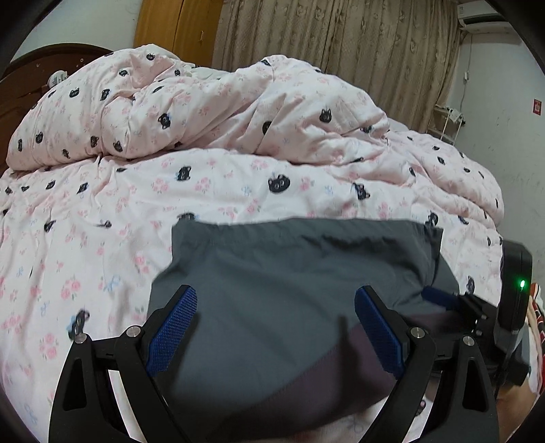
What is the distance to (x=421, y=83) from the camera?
4.164 ft

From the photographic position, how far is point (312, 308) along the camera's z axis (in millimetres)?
154

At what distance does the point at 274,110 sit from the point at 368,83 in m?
1.77

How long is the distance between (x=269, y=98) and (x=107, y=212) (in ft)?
1.08

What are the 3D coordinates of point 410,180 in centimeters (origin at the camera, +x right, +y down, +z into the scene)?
(28.5, -8.8, 36.1)

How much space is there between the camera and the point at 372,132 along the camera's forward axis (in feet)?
1.24

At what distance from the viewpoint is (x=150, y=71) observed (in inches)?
17.60

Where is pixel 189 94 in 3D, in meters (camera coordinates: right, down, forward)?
(-0.153, -0.239, 0.317)

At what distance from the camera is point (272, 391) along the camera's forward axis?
0.344 ft

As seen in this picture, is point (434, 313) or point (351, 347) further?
point (434, 313)

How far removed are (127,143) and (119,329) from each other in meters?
0.36

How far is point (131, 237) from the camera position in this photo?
181 mm

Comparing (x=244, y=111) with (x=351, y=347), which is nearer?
(x=351, y=347)

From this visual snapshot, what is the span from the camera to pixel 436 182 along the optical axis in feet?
1.33

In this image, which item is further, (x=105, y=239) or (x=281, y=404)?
(x=105, y=239)

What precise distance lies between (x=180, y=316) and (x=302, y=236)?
12.8 cm

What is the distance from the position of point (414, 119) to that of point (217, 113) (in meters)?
2.02

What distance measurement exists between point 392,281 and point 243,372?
0.554ft

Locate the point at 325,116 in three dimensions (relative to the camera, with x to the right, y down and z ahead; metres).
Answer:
(0.092, -0.184, 0.325)

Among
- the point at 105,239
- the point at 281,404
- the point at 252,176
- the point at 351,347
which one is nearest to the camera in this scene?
the point at 281,404

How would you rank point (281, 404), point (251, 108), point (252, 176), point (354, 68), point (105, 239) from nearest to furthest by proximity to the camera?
1. point (281, 404)
2. point (105, 239)
3. point (252, 176)
4. point (251, 108)
5. point (354, 68)

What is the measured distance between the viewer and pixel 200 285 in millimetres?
156

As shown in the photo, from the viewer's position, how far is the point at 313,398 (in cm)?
10.3
